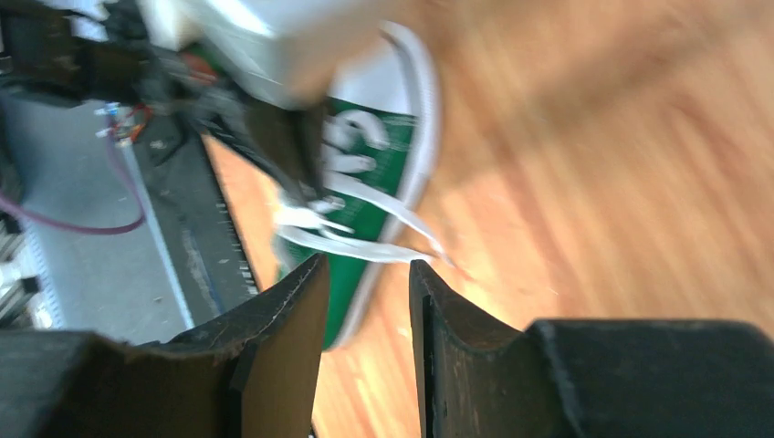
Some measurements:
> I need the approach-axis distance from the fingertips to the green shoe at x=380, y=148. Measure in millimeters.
121mm.
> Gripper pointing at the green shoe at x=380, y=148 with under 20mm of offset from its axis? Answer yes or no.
No.
